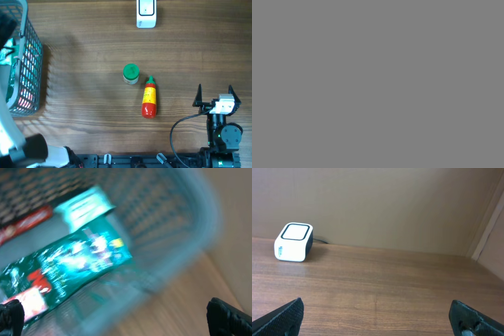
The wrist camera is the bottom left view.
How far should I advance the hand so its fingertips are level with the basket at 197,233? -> 0.15 m.
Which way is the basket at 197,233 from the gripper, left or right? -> Right.
